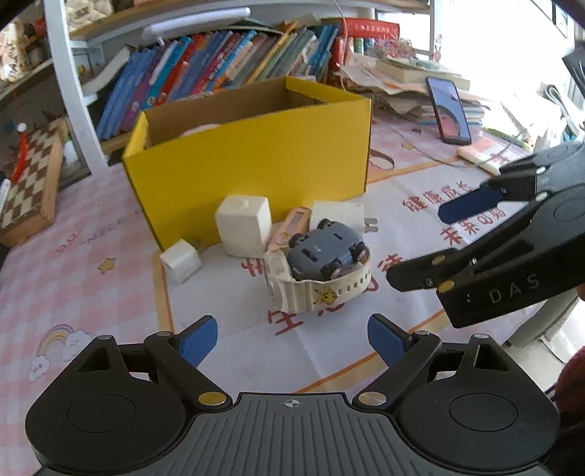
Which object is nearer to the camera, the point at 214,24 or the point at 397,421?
the point at 397,421

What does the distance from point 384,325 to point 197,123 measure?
38.5cm

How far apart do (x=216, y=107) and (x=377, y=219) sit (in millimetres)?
287

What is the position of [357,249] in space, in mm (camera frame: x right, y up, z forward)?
(47, 2, 199)

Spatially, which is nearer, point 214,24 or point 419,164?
point 419,164

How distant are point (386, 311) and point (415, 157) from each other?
29.7 centimetres

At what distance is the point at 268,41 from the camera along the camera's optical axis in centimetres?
51.5

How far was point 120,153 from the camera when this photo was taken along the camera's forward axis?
50.8 cm

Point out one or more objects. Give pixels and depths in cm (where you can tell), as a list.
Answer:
- cream watch strap [318, 293]: 17.8 cm
- larger white cube [243, 225]: 22.5 cm
- small white cube charger [181, 261]: 22.7 cm
- grey toy car [325, 253]: 19.2 cm
- chessboard [33, 179]
- yellow cardboard box [252, 161]: 22.9 cm

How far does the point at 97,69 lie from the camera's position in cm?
48.6

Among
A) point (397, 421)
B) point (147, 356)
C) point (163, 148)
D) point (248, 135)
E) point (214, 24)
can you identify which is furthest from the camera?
point (214, 24)

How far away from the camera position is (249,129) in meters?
0.208

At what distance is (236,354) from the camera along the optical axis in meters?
0.187

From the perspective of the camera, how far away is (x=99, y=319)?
0.209 m

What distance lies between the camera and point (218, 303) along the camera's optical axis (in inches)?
8.68

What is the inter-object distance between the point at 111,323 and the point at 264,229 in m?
0.170

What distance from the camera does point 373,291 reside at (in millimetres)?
219

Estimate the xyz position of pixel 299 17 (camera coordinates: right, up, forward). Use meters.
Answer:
(0.018, 0.643, 0.542)
